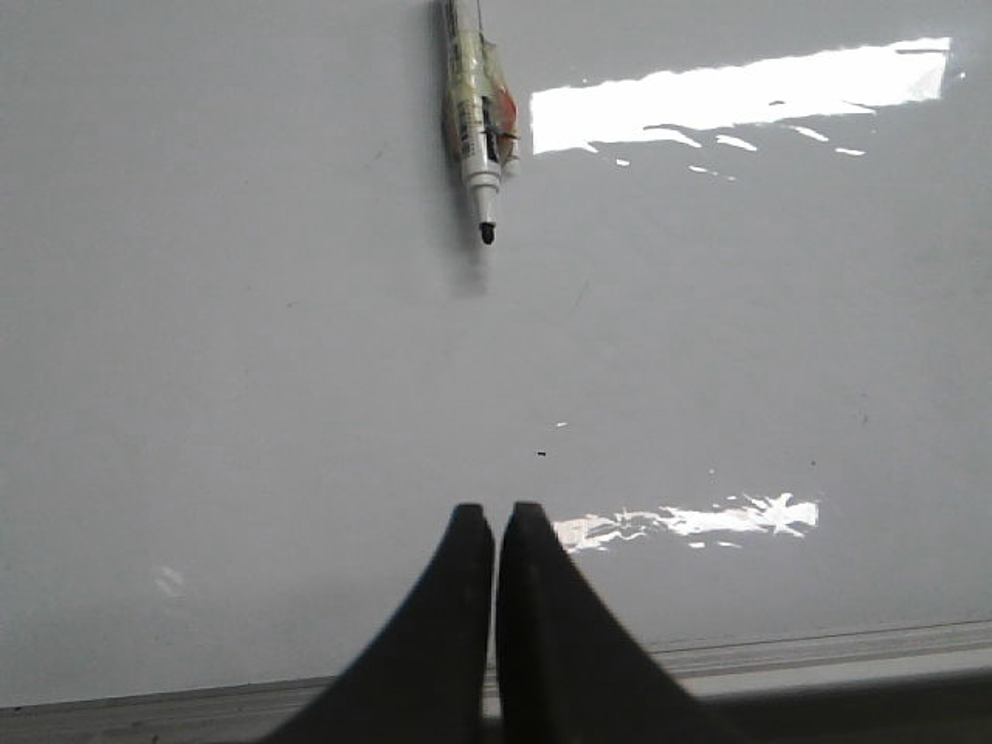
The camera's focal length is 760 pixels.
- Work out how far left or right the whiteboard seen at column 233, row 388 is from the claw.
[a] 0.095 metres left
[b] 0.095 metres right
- [a] 0.095 metres left
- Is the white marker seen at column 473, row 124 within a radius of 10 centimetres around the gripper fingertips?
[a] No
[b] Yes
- [a] No
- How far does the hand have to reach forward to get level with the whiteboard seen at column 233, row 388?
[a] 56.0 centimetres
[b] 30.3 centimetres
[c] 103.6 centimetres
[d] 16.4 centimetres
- [d] 16.4 centimetres
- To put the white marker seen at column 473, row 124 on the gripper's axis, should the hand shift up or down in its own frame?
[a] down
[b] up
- [b] up
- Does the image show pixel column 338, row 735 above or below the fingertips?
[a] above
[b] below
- [b] below
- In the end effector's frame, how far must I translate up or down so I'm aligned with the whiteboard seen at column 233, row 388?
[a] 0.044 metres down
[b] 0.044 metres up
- [a] 0.044 metres down
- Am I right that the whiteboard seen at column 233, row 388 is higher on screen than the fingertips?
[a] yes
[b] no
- [a] yes
